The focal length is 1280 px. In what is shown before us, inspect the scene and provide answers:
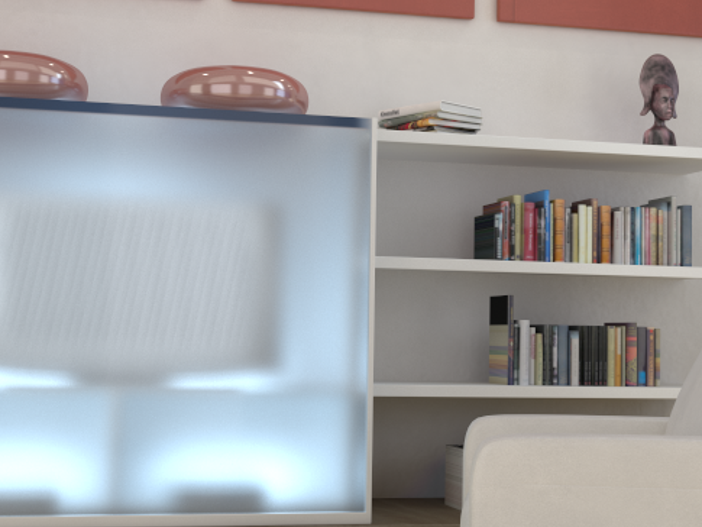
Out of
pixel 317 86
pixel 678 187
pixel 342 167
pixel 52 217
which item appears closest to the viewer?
pixel 52 217

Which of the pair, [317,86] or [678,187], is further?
[678,187]

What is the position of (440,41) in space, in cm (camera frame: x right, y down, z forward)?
(36, -91, 528)

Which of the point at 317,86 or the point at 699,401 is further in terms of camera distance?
the point at 317,86

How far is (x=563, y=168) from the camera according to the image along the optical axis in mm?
5394

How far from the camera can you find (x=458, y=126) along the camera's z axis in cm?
488

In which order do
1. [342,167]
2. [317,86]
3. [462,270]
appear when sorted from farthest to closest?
[317,86] → [462,270] → [342,167]

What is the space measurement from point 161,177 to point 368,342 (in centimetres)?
90

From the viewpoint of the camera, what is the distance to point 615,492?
118 inches

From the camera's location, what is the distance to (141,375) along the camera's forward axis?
419 cm

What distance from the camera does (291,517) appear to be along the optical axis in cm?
431

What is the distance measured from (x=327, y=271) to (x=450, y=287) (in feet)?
3.20

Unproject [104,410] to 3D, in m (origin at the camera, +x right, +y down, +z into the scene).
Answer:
(-0.80, 0.48, 4.15)

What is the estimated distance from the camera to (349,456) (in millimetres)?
4377

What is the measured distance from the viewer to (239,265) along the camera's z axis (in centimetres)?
430

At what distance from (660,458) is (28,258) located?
2.13 meters

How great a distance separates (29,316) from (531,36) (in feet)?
8.10

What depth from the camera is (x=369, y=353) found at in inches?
174

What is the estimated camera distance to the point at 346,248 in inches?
174

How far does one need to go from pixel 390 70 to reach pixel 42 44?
1383mm

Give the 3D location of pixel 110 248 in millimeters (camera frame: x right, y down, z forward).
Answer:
(-791, -50, 4188)

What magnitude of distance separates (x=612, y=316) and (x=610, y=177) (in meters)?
0.58

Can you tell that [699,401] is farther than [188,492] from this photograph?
No
